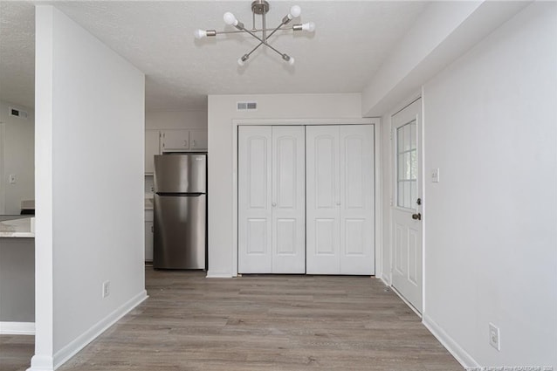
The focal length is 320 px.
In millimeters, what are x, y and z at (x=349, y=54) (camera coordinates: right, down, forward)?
(653, -1200, 2902)

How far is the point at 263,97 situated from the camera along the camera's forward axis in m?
4.18

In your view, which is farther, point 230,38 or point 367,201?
point 367,201

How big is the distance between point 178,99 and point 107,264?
2.50 m

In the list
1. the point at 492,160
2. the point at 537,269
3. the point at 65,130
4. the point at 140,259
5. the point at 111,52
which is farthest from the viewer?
the point at 140,259

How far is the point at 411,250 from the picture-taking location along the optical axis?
3.13 metres

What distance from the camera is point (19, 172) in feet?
14.8

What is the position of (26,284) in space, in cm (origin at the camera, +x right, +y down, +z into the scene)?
(-206, 81, 259)

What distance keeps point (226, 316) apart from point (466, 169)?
2320 millimetres

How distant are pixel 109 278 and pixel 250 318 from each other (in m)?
1.28

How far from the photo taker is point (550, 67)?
1408mm

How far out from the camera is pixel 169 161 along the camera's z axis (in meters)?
4.43

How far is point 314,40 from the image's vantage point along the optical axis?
261 centimetres

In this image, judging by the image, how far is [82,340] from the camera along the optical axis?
2.36m

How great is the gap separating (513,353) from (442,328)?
81 cm

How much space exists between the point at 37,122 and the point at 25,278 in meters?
1.37

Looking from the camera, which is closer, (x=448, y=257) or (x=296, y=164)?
(x=448, y=257)

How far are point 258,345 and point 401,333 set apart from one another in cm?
116

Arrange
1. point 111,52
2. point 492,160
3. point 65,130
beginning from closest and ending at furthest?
point 492,160 < point 65,130 < point 111,52

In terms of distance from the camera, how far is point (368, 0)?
2.05 meters

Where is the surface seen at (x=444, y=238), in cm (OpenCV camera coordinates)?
(127, 41, 241)

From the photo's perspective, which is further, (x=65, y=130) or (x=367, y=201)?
(x=367, y=201)

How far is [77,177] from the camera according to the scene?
233 cm
